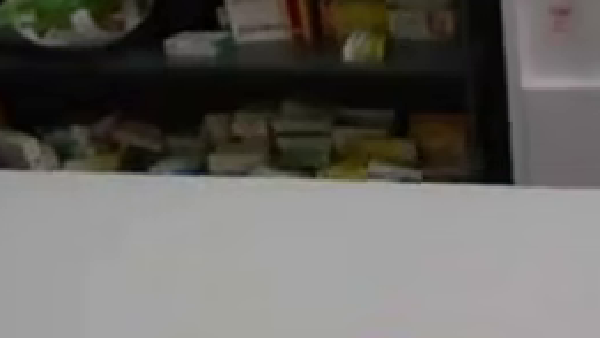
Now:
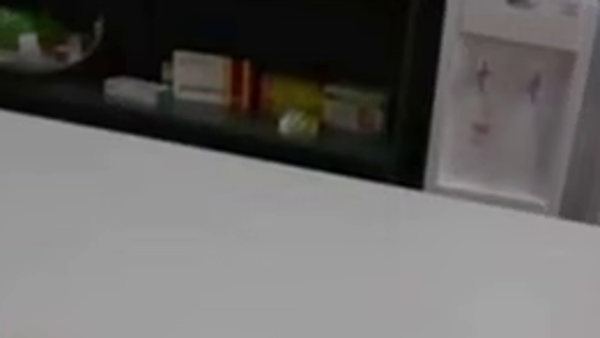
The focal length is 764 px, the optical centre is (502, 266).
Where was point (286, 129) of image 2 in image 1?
[350, 56]
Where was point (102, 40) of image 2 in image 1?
out of view
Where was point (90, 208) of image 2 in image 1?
[5, 309]
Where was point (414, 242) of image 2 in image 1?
[418, 280]
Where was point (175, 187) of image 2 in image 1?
[119, 247]
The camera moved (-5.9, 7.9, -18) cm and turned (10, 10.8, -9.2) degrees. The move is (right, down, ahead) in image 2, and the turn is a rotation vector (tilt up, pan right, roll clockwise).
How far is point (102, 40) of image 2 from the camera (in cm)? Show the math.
Match in image 1: out of view, so can't triangulate
Estimated depth ≈ 184.9 cm
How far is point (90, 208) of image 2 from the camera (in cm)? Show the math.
Match in image 1: (5, 309)
Lens distortion: small
Without the rotation = (5, 309) rotated by (-10, -10.8, 9.2) degrees = (-256, 355)
Shift in x = -256 - 90 = -346 px
Pixels from centre = -256 - 502 = -758 px
Depth = (focal length * move right - pixels from centre * move ahead) / shift = (764 * (-5.9) - (-758) * (-18)) / (-346) = (-4507.6 - 13644) / (-346) = -18151.6 / (-346) = 52.5 cm
